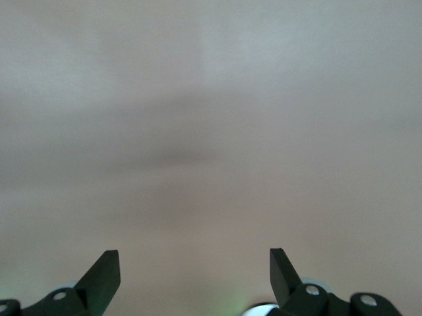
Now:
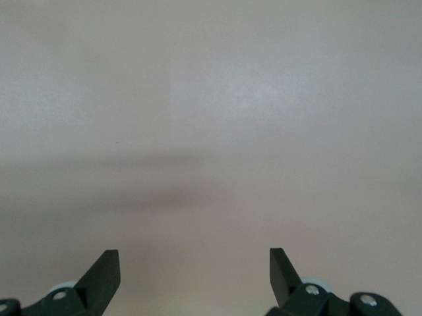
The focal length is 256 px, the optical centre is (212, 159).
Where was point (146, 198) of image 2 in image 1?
[190, 188]
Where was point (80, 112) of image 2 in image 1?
[112, 108]
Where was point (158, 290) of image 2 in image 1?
[210, 270]
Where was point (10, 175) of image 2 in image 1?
[55, 177]
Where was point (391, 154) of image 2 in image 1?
out of view
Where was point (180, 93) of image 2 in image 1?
[216, 76]
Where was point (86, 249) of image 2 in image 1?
[137, 239]
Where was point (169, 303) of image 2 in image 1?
[221, 280]
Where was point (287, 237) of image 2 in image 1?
[337, 215]
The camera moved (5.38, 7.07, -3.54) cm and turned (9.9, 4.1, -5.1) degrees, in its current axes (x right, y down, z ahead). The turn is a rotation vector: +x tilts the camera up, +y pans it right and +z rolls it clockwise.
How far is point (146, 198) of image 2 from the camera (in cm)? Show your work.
Match in image 1: (190, 188)
Lens distortion: small
With the camera's turn undone = (190, 188) rotated by (-9.9, -4.1, 5.1) degrees = (166, 232)
Disparity in y = 232 - 198 = 34 px
Pixels from centre = 232 - 159 = 73 px
Depth = (focal length * move down - pixels from centre * move ahead) / disparity = (256 * 7.07 - 73 * (-3.54)) / 34 = (1809.92 - (-258.42)) / 34 = 2068.34 / 34 = 60.8 cm
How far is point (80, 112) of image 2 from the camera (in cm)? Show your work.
Match in image 1: (112, 108)
Lens distortion: small
With the camera's turn undone = (112, 108) rotated by (-9.9, -4.1, 5.1) degrees = (96, 142)
Disparity in y = 142 - 112 = 30 px
Pixels from centre = 142 - 159 = -17 px
Depth = (focal length * move down - pixels from centre * move ahead) / disparity = (256 * 7.07 - (-17) * (-3.54)) / 30 = (1809.92 - 60.18) / 30 = 1749.74 / 30 = 58.3 cm
